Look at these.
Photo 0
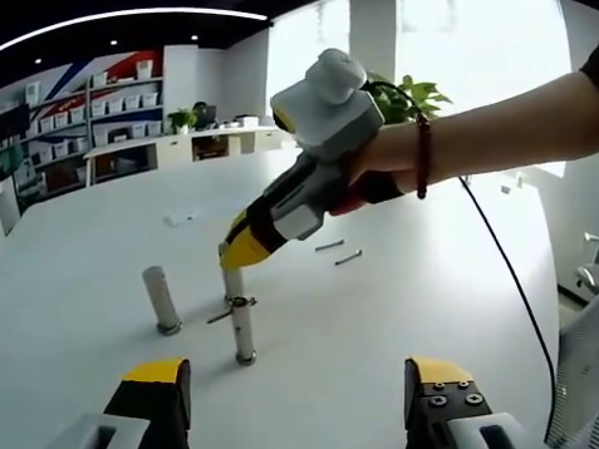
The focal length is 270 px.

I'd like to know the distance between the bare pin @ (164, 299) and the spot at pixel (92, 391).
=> Just about 0.112 metres.
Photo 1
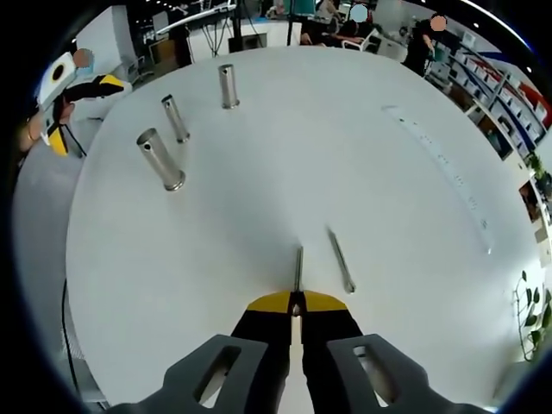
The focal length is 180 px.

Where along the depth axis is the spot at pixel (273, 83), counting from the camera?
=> Close to 0.264 metres.
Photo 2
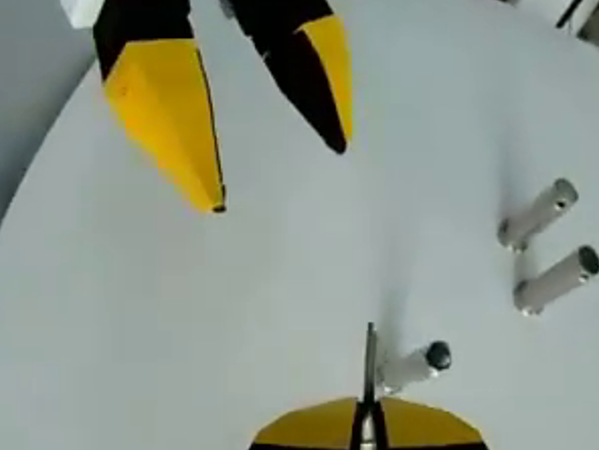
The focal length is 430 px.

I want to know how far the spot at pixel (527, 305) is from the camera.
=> Depth: 0.248 metres.
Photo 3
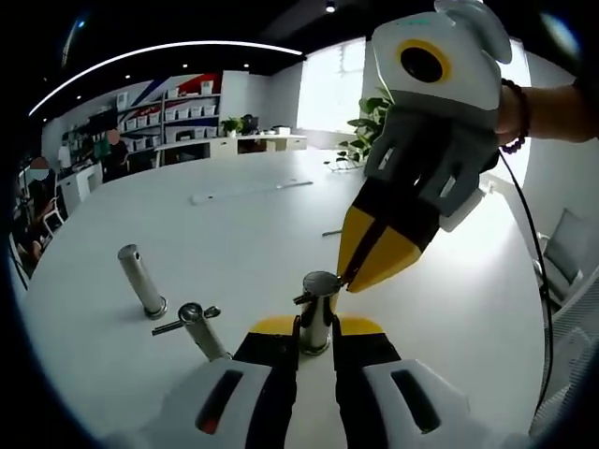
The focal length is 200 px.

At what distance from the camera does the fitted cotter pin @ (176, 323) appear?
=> Its depth is about 0.069 metres.
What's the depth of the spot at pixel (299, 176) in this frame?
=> The camera is 0.552 metres from the spot at pixel (299, 176).
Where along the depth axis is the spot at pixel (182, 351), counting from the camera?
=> Looks like 0.102 metres.
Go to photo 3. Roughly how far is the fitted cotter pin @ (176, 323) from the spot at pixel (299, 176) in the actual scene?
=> Looks like 0.521 metres.
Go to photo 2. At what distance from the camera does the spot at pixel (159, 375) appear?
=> It's 0.202 metres away.
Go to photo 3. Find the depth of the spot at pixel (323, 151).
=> It's about 1.148 metres away.
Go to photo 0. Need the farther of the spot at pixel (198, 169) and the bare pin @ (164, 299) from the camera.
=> The spot at pixel (198, 169), by depth.
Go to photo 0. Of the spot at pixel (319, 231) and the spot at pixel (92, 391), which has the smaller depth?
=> The spot at pixel (92, 391) is the nearer one.
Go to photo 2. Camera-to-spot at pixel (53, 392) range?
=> Estimated at 0.186 metres.
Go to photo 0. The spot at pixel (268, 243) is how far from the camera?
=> It's 0.221 metres away.
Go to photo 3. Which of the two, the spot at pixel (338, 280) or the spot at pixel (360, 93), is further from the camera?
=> The spot at pixel (360, 93) sits farther back.
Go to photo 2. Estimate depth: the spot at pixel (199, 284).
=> Around 0.229 metres.
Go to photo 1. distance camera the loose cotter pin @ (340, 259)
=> That's 0.137 metres.
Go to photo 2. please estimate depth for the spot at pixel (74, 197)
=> About 0.239 metres from the camera.
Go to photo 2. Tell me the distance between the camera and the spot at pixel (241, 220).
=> Roughly 0.253 metres from the viewpoint.
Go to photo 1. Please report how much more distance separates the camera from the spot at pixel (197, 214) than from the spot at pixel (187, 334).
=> The spot at pixel (197, 214) is farther by 0.046 metres.
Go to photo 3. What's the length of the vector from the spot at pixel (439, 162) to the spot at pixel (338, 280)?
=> It's about 0.089 metres.
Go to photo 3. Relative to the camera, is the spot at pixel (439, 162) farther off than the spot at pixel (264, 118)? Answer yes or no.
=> No.
